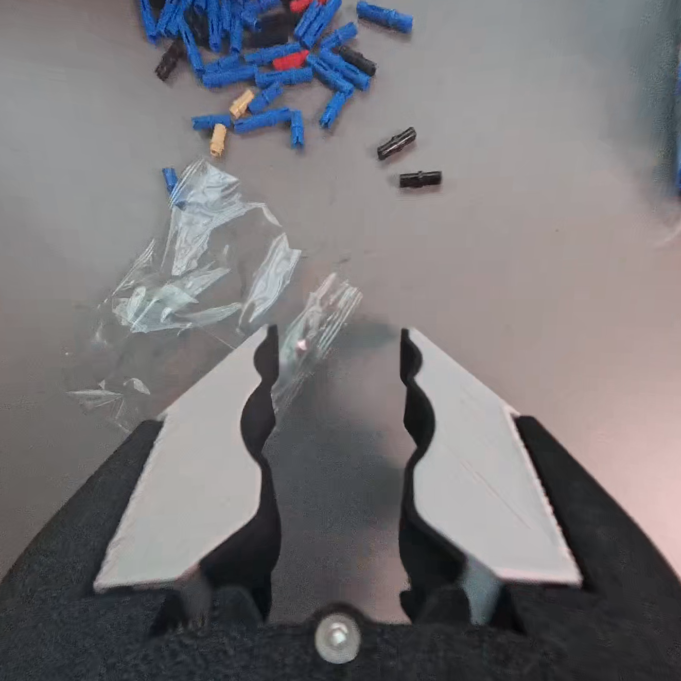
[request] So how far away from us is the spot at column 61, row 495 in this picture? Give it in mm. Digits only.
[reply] 167
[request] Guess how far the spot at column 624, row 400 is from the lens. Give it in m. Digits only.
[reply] 0.148
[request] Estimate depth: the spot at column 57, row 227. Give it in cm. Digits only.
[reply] 18.7
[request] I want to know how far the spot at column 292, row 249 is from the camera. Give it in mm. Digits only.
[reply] 172
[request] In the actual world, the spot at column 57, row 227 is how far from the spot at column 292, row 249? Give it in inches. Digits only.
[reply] 4.2
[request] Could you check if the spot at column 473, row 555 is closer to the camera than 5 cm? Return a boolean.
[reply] false
